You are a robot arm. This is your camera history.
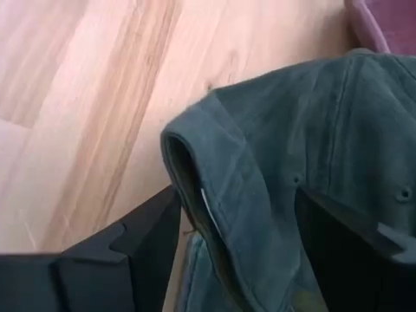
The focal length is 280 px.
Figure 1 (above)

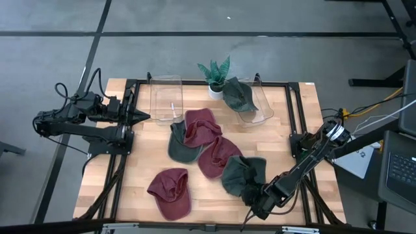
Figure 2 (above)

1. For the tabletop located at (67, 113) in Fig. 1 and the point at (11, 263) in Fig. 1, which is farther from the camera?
The tabletop located at (67, 113) in Fig. 1.
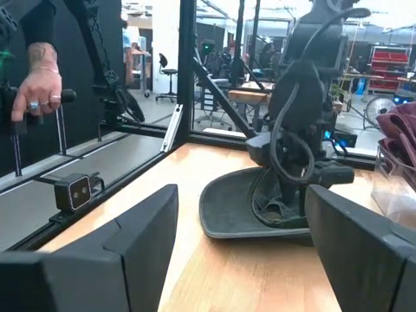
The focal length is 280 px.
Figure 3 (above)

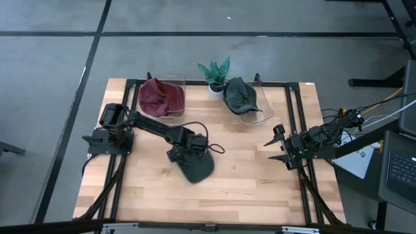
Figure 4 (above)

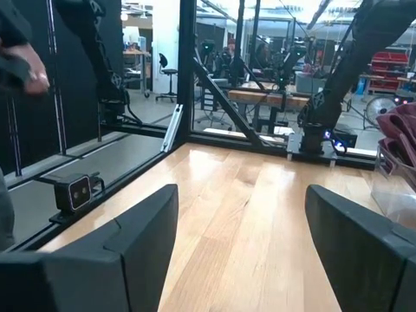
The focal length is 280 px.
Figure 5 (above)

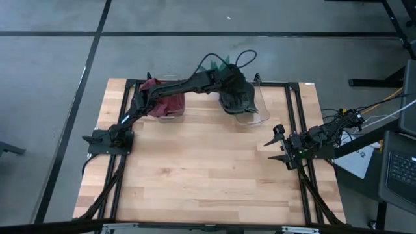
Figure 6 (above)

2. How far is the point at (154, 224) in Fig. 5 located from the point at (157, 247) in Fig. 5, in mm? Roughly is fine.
Approximately 8 millimeters.
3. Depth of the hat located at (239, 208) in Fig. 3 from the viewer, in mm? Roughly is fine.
Approximately 439 millimeters.
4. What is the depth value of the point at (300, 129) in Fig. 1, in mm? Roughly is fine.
Approximately 138 millimeters.
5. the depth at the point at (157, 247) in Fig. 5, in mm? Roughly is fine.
Approximately 82 millimeters.
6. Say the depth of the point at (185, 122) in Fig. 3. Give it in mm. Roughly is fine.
Approximately 788 millimeters.
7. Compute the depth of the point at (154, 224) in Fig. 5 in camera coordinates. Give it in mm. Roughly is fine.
Approximately 78 millimeters.
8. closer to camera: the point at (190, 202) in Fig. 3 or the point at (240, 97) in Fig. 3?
The point at (190, 202) in Fig. 3.
